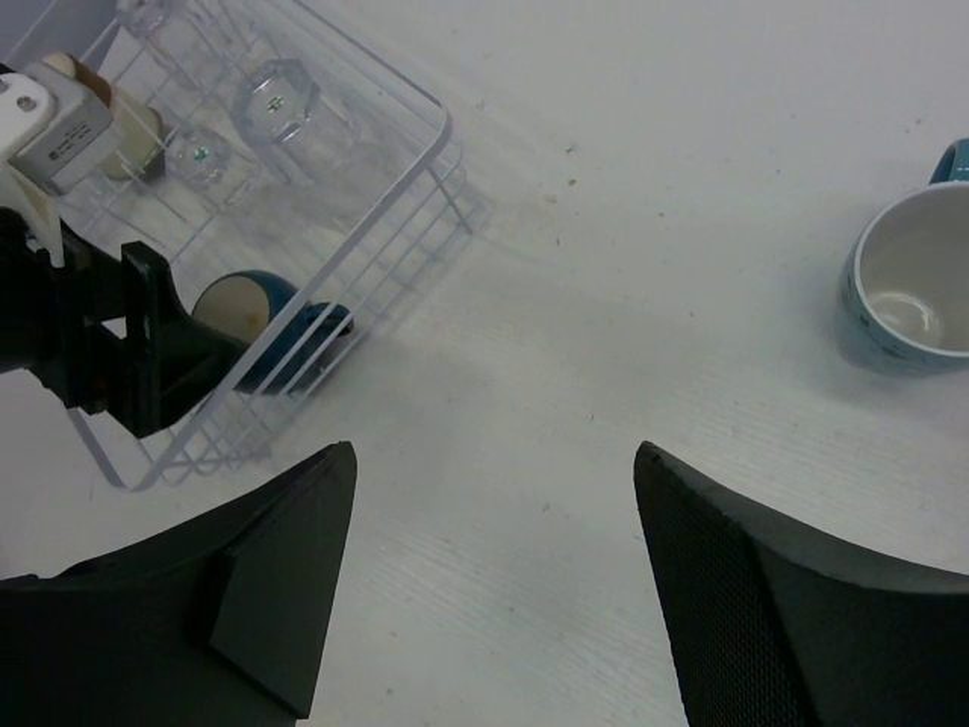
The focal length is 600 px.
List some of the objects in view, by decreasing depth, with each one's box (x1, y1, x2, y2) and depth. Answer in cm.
clear glass cup: [117, 0, 247, 92], 59.5 cm
white dish rack: [62, 0, 478, 491], 46.6 cm
clear glass cup: [165, 126, 262, 212], 42.6 cm
clear glass cup: [232, 59, 359, 185], 38.8 cm
white and blue mug: [840, 139, 969, 374], 34.4 cm

